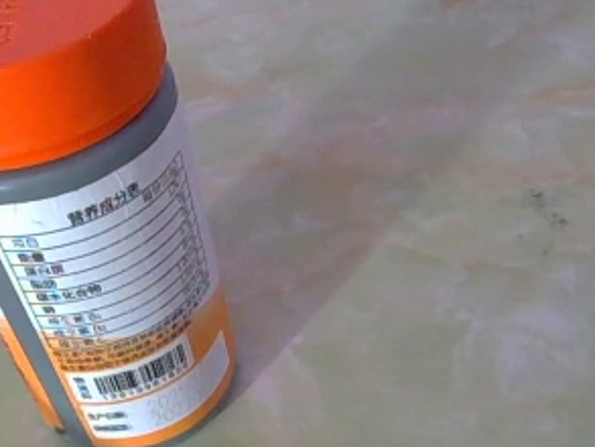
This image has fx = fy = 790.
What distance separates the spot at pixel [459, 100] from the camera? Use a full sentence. From the lens, the spot at pixel [459, 100] is about 0.289 m away.
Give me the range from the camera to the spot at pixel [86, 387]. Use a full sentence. Along the camera's viewing axis, the spot at pixel [86, 387] is 0.167 m out.
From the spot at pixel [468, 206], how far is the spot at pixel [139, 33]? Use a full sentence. The spot at pixel [468, 206] and the spot at pixel [139, 33] sit about 0.141 m from each other.
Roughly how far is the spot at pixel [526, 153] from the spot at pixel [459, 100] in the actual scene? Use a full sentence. The straight-line distance between the spot at pixel [526, 153] and the spot at pixel [459, 100] is 0.037 m.
